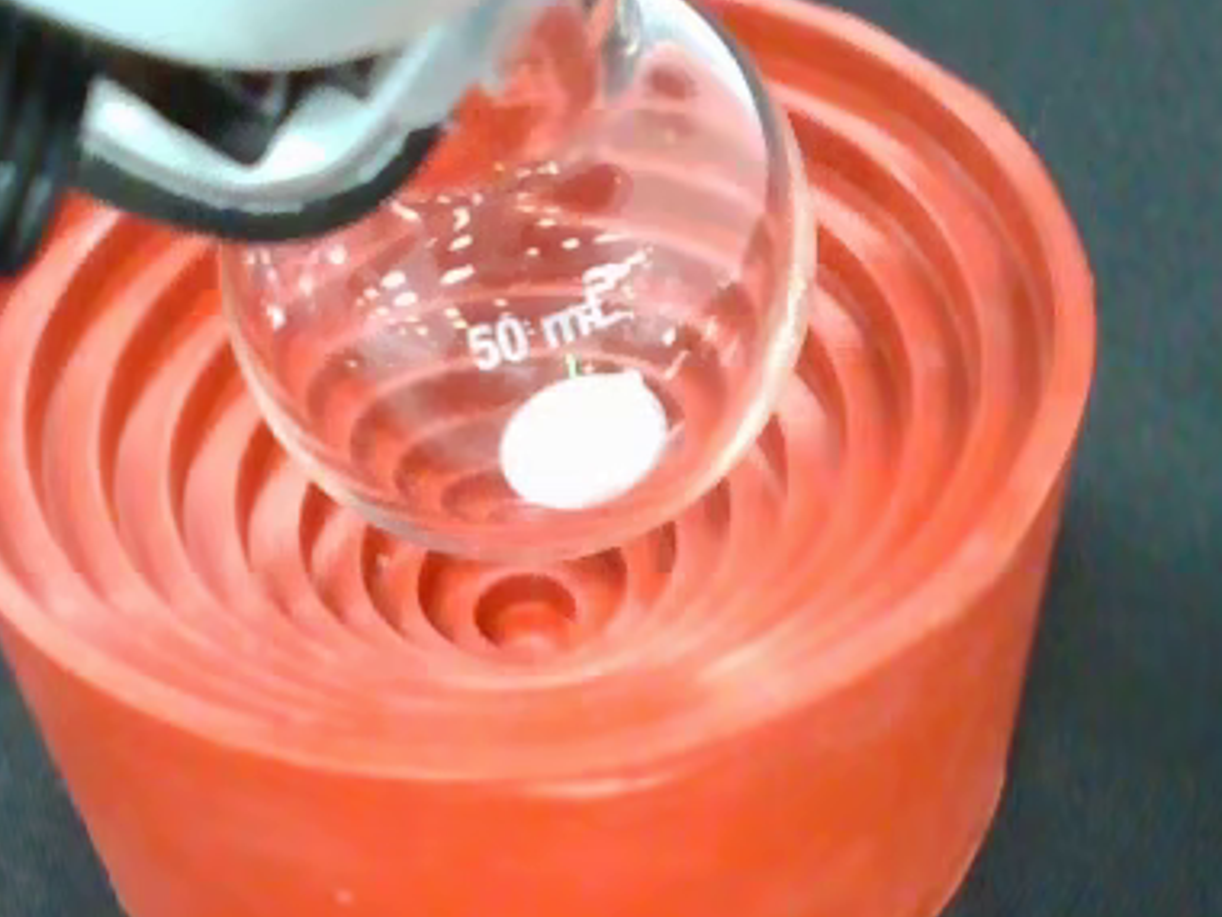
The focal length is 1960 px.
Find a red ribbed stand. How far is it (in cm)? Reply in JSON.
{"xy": [474, 831], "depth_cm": 13.9}
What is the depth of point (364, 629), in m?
0.165
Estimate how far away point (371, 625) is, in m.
0.166
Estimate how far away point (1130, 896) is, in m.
0.180
